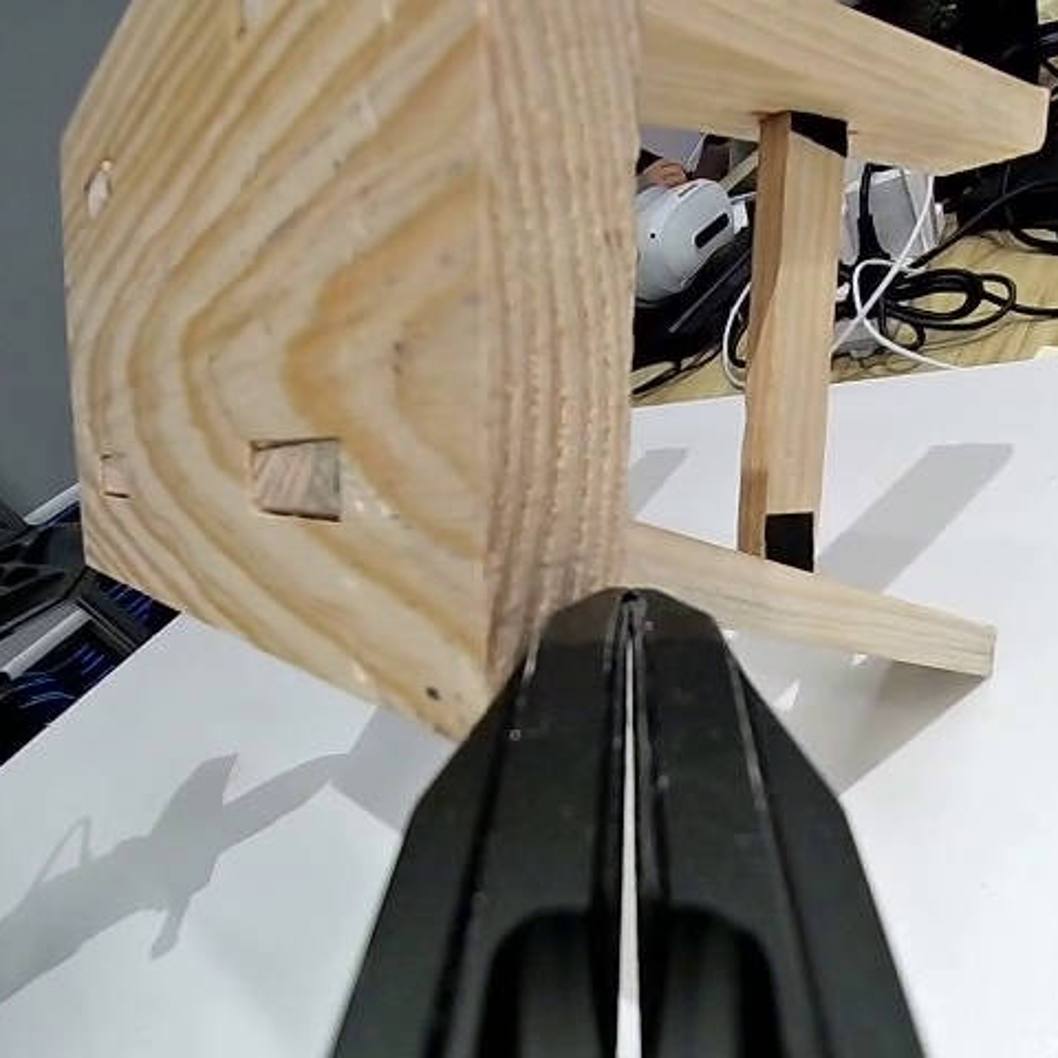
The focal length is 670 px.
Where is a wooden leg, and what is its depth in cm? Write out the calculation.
Location: (801, 148)
Opposite edges: (747, 337), (829, 343)
Size in the image = sqrt((829 - 747)**2 + (343 - 337)**2) = 82 px
Physical size ~ 2.2 cm
Distance from the camera = focal length * physical size / size in the image = 670 * 2.2 / 82 = 18.0 cm
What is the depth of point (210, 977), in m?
0.293
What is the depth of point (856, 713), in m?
0.262
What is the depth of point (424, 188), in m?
0.099
